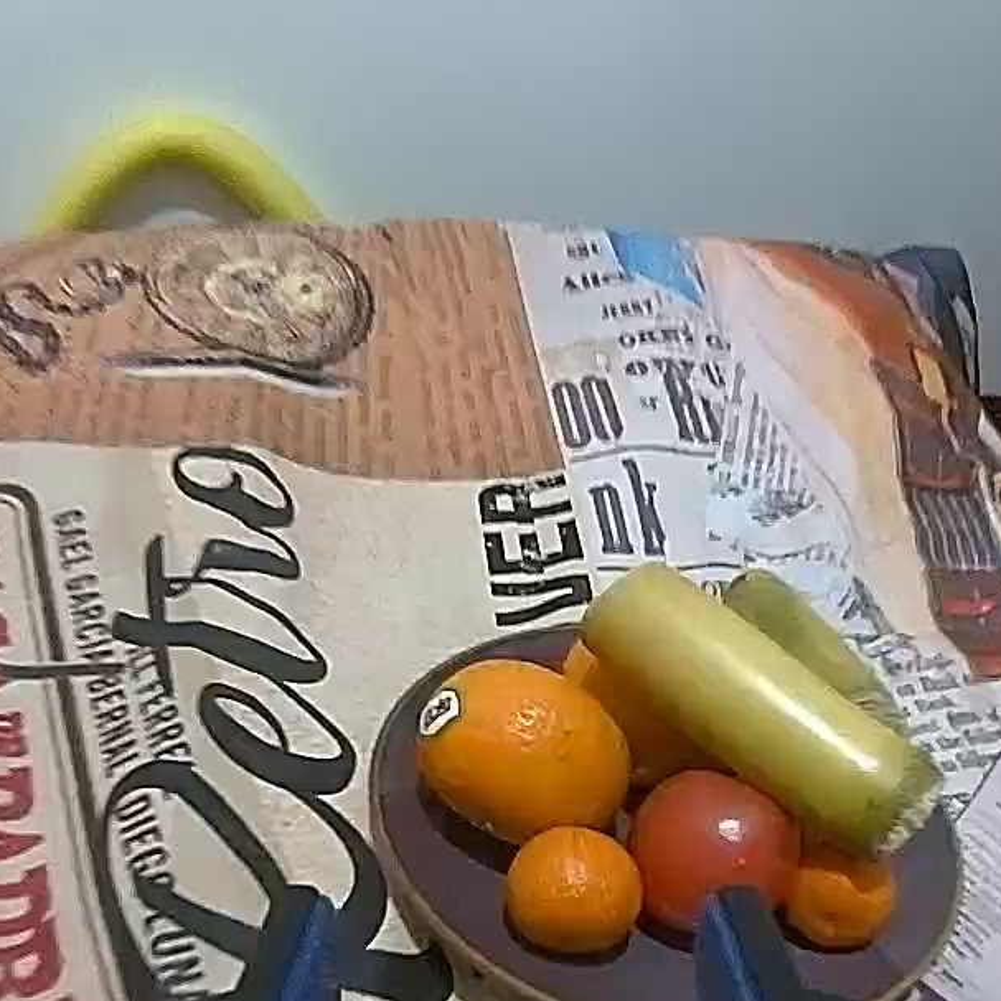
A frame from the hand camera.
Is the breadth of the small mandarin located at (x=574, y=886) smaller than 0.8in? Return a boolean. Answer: false
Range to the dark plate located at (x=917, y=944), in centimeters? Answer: 27.6cm
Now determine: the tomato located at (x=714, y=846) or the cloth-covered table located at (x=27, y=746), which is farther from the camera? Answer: the cloth-covered table
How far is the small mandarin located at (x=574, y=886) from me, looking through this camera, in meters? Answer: 0.262m
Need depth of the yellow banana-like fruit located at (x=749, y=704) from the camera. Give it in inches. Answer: 10.8in
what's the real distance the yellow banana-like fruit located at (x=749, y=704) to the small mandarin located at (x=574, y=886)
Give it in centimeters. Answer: 6.9cm
